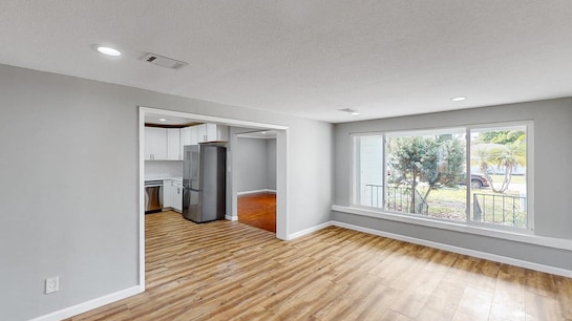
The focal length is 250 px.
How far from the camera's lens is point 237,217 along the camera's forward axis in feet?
19.8

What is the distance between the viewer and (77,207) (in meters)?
2.25

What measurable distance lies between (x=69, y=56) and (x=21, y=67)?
649 mm

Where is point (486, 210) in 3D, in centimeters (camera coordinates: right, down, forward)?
(308, 77, 416)

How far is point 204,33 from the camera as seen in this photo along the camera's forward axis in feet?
4.88

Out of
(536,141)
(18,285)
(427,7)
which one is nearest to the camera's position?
(427,7)

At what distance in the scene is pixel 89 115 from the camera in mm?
2321

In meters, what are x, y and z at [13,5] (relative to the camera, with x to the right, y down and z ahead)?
(-1.38, -0.78, 1.13)

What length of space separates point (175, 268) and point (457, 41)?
3.77 metres

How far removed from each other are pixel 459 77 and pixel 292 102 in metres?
1.85

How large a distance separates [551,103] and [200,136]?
6.00 meters

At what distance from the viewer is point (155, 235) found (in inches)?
179

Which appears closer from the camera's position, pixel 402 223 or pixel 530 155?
pixel 530 155

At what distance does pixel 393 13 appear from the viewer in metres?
1.36

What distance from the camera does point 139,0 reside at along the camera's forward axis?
1.14 meters

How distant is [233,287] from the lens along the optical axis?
285 centimetres

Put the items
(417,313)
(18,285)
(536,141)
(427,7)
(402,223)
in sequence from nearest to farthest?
(427,7) < (18,285) < (417,313) < (536,141) < (402,223)

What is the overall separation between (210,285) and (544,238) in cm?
432

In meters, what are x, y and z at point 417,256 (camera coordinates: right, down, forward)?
(1.97, 1.46, 4.00)

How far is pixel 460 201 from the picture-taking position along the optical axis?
4.38 meters

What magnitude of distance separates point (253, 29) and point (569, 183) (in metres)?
4.35

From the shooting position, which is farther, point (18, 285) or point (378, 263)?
point (378, 263)

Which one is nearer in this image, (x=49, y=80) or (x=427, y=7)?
(x=427, y=7)
